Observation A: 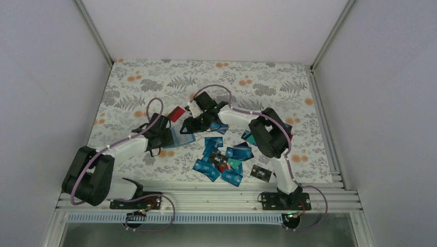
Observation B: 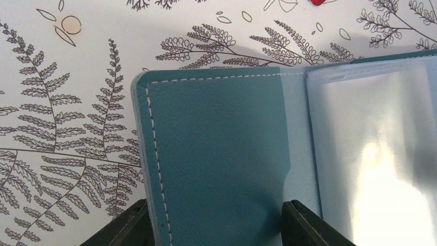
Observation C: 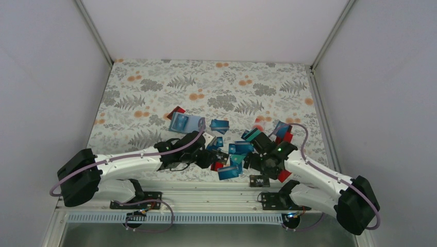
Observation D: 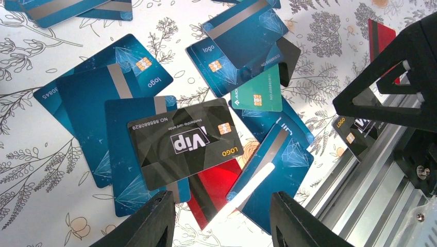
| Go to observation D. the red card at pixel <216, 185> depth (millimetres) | 183 |
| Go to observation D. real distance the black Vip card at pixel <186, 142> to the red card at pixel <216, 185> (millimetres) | 44 |
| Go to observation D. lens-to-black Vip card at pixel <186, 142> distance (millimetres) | 181 |
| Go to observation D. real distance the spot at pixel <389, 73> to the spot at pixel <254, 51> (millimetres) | 146 |
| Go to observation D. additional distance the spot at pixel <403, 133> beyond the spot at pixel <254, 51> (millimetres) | 47 |
